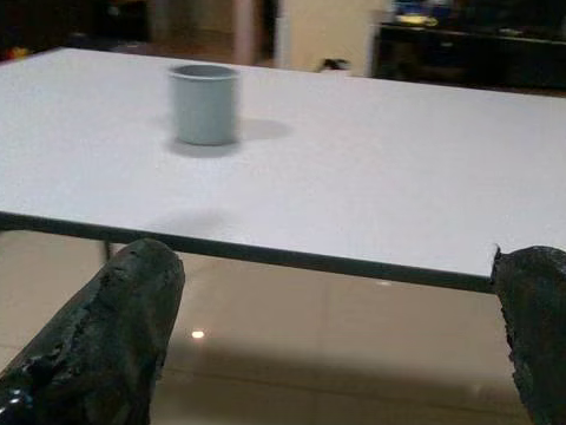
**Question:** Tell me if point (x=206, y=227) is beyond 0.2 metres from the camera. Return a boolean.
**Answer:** true

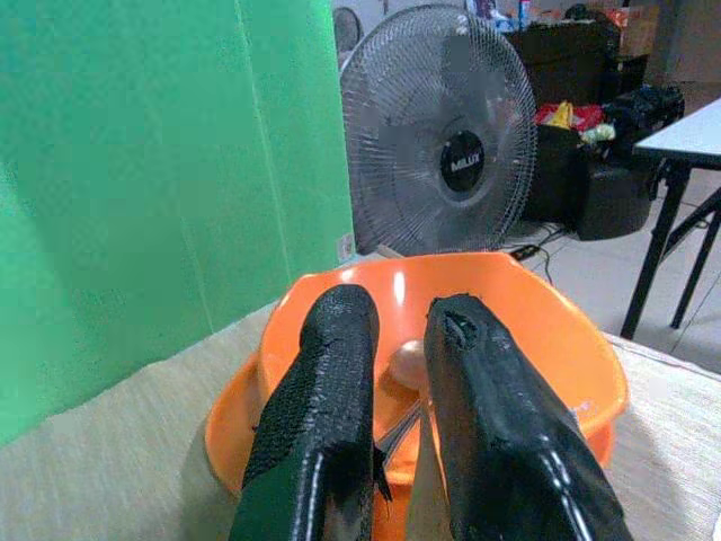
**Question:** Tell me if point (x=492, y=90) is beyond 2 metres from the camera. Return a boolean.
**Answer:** false

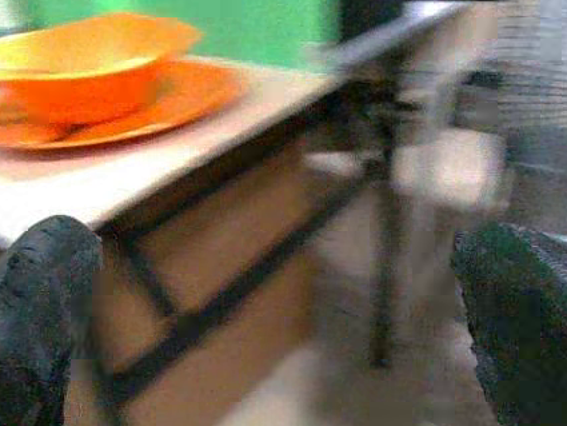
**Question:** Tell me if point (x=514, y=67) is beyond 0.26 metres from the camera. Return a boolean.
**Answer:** true

